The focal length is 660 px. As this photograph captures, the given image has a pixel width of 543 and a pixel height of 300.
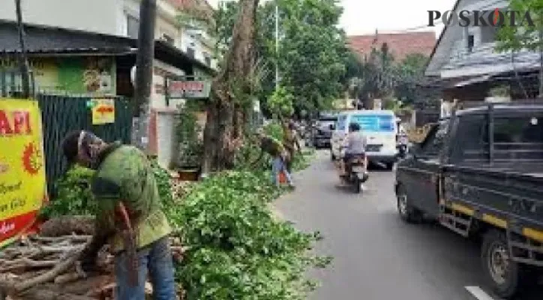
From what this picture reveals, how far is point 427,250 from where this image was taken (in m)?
8.51

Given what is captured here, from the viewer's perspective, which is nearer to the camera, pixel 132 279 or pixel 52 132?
pixel 132 279

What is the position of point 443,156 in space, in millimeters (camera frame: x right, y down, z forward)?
(2143, 79, 8172)

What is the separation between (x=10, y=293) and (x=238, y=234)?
9.39ft

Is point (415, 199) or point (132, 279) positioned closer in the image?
point (132, 279)

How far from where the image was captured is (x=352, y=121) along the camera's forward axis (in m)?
20.6

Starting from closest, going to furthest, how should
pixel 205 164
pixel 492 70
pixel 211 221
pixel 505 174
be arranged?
pixel 505 174 → pixel 211 221 → pixel 205 164 → pixel 492 70

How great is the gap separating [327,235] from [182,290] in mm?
4016

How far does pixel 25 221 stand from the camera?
6777 mm

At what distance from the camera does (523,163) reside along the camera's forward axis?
791 cm

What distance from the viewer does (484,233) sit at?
6.97 metres

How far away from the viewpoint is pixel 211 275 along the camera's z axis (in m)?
6.07

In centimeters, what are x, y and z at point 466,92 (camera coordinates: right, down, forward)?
(808, -238, 2725)

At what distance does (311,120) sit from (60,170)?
108 ft

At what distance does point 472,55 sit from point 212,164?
17.0 meters

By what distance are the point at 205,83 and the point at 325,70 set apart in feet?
86.3

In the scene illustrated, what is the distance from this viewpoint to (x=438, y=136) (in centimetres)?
969

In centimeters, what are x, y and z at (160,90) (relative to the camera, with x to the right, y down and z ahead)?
(-256, -137, 1512)

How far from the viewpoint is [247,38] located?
15.5 m

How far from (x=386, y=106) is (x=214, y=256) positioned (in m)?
42.2

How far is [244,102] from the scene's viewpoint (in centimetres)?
1592

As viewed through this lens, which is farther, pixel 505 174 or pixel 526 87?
pixel 526 87

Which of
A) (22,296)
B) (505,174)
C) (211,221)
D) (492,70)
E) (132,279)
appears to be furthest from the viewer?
(492,70)
